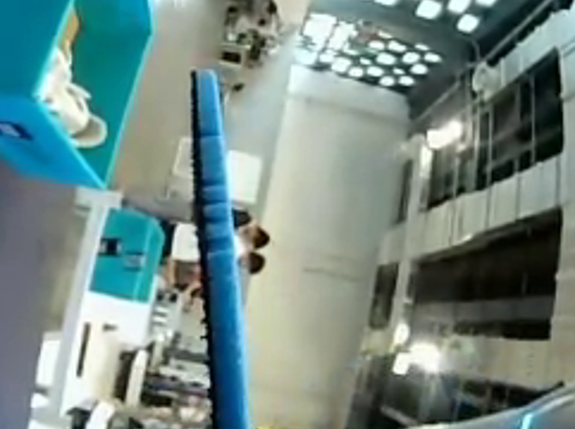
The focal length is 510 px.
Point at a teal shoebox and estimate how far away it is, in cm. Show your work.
Position in the image: (130, 260)
Endpoints: (119, 295), (140, 212)
Size in the image = √((140 - 119)² + (295 - 212)²) = 86 px
Actual size ≈ 28.4 cm
Depth = focal length · actual size / size in the image = 510 · 28.4 / 86 = 168.4 cm
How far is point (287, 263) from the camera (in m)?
7.90
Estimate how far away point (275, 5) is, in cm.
779.0
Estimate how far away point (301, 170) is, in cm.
803.8
